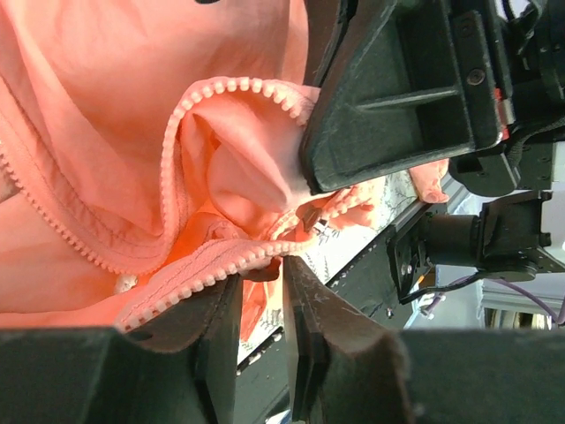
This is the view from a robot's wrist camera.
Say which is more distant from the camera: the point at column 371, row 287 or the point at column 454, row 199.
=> point at column 454, row 199
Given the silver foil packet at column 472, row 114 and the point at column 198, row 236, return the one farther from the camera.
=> Can't see any silver foil packet.
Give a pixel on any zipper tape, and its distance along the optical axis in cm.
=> column 195, row 274, 10.6 cm
